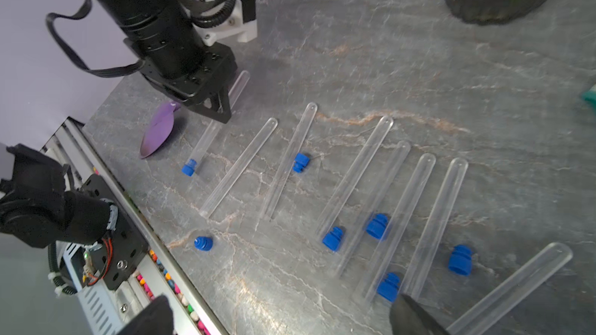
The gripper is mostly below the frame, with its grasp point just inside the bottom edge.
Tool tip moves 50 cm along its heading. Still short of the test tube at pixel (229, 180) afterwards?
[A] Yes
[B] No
[B] No
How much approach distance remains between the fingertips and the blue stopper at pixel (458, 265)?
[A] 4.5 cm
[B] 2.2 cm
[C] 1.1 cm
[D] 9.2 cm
[D] 9.2 cm
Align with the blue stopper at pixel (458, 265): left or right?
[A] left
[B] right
[B] right
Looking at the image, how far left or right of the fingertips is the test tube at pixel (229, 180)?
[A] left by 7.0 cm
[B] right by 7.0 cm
[A] left by 7.0 cm
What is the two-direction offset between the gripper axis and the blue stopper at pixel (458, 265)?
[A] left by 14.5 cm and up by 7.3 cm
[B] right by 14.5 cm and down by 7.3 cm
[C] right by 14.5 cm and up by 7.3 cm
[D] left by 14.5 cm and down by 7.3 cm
[B] right by 14.5 cm and down by 7.3 cm
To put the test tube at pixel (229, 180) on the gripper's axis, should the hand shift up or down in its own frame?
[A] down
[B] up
[A] down
